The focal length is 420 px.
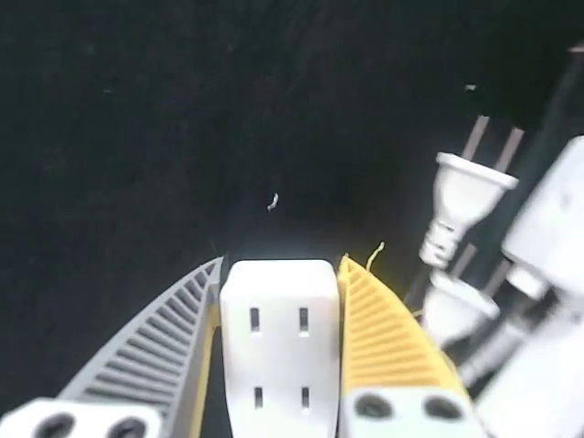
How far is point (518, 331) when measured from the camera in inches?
5.83

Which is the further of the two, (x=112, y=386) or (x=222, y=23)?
(x=222, y=23)

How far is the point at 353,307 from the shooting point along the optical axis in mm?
109

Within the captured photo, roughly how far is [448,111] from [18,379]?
8.10 inches

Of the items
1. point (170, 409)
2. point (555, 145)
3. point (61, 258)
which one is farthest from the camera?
point (61, 258)

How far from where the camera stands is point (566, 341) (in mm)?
145

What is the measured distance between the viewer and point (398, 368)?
0.288 feet

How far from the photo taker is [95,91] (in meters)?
0.147

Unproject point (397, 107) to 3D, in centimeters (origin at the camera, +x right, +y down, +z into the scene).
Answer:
(3.7, -3.9, 14.8)

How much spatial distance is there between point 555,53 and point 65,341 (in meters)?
0.215

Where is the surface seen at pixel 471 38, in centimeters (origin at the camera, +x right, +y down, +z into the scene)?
(6.1, -6.1, 14.3)

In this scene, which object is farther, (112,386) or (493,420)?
(493,420)

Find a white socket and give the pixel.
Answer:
[276,340]

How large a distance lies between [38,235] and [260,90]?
10.3 centimetres

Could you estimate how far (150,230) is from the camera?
6.32 inches

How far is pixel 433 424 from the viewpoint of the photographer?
72mm

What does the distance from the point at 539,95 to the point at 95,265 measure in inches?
6.91

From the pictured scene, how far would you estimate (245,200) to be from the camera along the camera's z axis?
0.513ft
